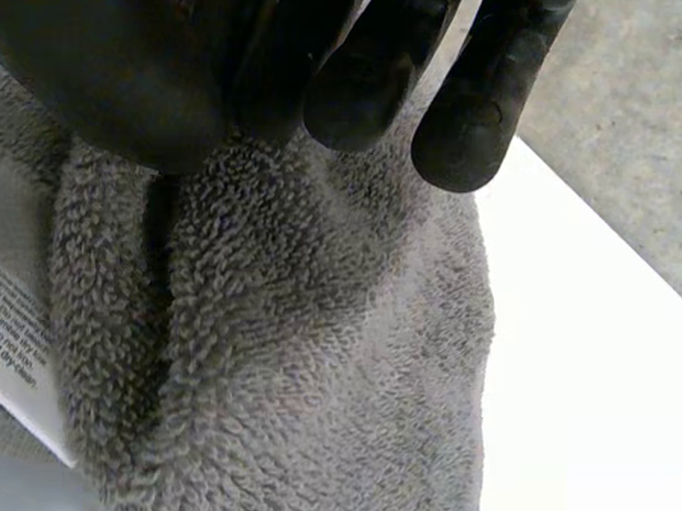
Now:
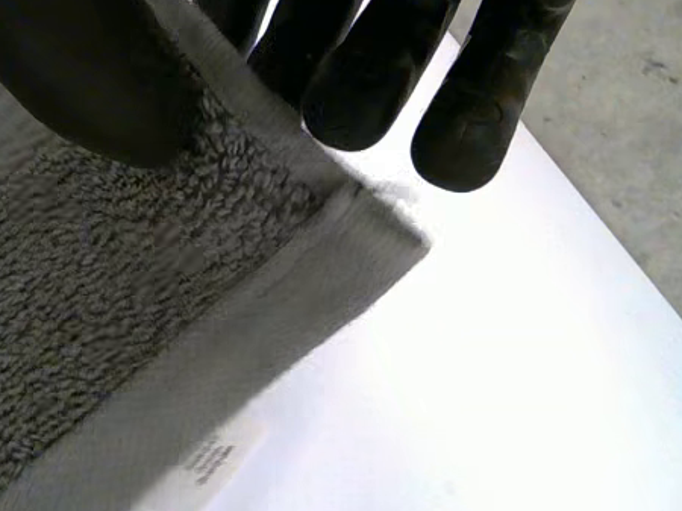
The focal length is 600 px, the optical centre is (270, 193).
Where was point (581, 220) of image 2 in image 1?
out of view
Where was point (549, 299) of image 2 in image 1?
out of view
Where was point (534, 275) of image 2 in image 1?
out of view
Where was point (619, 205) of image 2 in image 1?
out of view
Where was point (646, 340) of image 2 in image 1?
out of view
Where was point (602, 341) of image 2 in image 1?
out of view
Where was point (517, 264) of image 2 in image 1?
out of view
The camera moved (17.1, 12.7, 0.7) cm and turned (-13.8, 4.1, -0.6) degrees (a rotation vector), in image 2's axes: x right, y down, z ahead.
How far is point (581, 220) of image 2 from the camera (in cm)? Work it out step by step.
In image 1: out of view, so can't triangulate
Depth by eye ≈ 50.5 cm
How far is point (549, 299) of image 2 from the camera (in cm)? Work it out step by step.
In image 1: out of view, so can't triangulate
Depth by eye ≈ 42.2 cm
